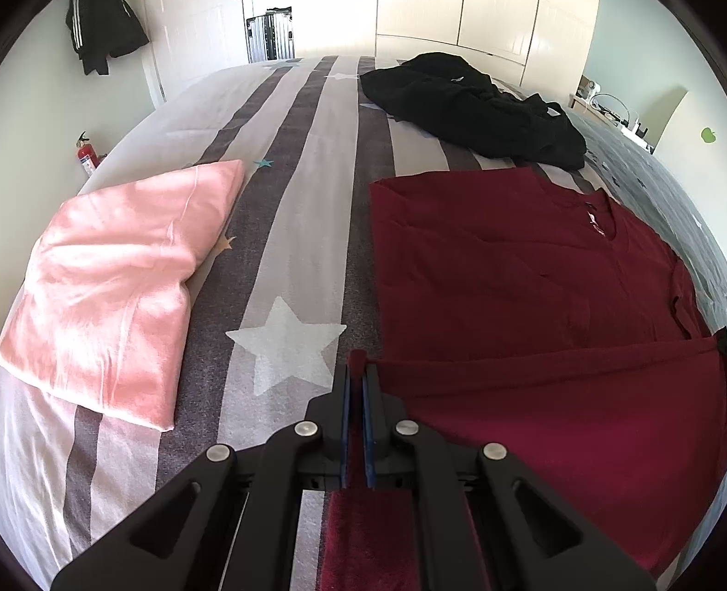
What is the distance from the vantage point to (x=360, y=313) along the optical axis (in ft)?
0.559

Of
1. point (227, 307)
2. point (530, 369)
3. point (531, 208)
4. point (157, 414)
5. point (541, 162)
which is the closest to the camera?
point (157, 414)

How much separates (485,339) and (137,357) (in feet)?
0.685

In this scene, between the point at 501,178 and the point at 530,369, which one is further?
the point at 501,178

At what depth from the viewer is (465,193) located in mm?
231

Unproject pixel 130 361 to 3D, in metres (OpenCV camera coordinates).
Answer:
(-0.137, 0.039, 0.122)

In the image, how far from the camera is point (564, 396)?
0.449 ft

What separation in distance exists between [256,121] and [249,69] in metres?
0.446

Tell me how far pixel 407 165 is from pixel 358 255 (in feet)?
0.447

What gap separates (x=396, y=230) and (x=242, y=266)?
11.2cm

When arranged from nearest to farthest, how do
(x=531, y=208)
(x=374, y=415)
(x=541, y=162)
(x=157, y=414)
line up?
(x=374, y=415), (x=157, y=414), (x=531, y=208), (x=541, y=162)

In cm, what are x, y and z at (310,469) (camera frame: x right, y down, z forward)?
(-1.4, 4.7, 6.6)

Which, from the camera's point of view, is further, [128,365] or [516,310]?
[516,310]

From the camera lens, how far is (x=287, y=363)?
15.0cm

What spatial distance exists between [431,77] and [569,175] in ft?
0.818

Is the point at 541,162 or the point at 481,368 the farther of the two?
the point at 541,162

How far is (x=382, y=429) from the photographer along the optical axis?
3.00 inches

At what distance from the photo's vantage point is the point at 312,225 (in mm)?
209

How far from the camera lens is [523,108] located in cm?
27.3

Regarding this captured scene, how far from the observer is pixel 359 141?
11.36 inches

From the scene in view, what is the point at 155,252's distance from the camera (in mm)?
163

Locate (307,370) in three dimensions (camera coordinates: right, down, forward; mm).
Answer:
(-31, 41, 149)

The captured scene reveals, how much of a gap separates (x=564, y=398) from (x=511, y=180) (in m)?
0.217
